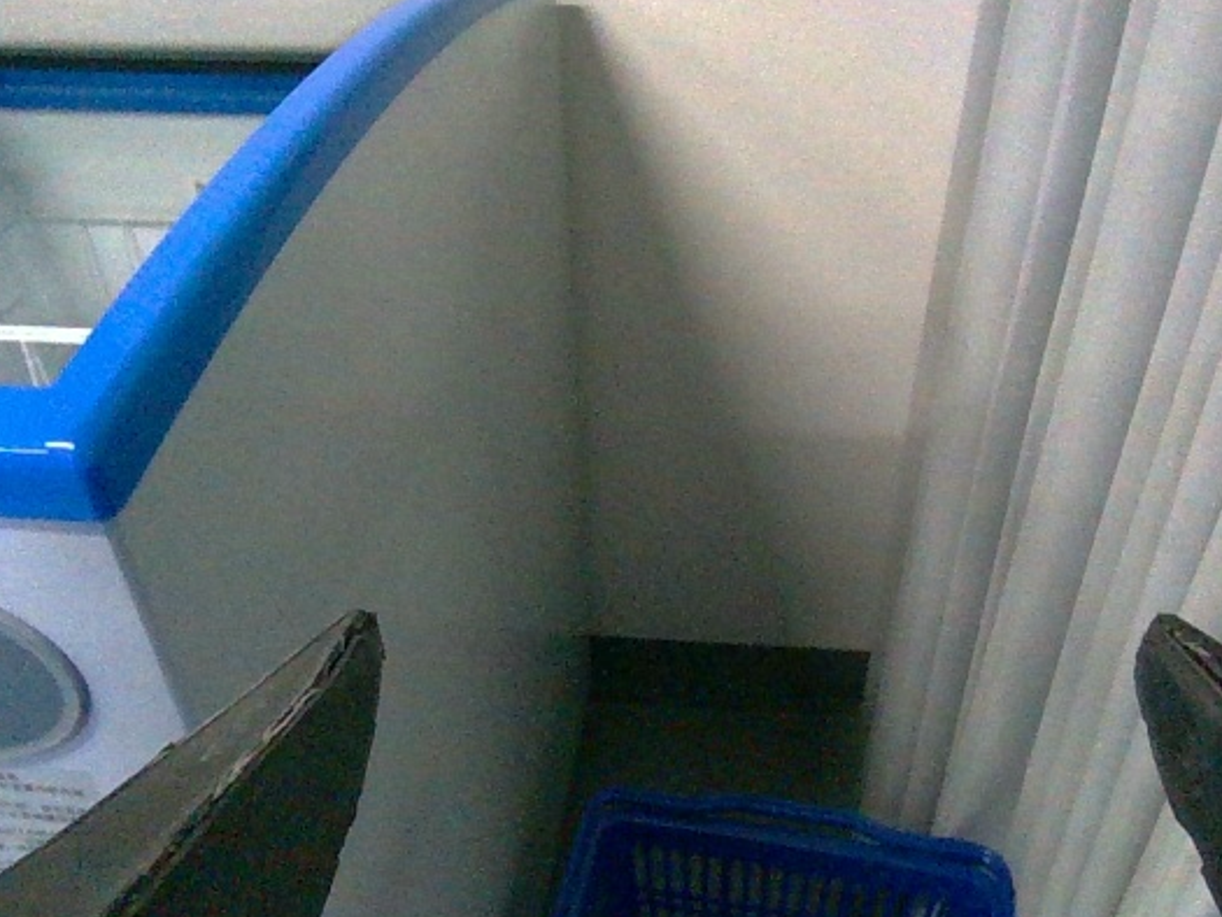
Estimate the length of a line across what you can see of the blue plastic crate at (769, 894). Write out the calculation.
Real span ≈ 30.1 cm
Edge pixels: (562, 887), (1011, 887)
Span in pixels = 1011 − 562 = 449 px
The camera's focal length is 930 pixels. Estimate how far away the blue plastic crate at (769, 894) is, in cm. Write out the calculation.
Depth = focal length × real span / span in pixels = 930 × 30.1 / 449 = 62.3 cm
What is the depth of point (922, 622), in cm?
71.2
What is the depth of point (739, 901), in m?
0.700
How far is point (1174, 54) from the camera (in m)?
0.398
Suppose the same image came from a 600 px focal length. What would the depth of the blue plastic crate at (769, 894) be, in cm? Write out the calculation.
Depth = focal length × real span / span in pixels = 600 × 30.1 / 449 = 40.2 cm
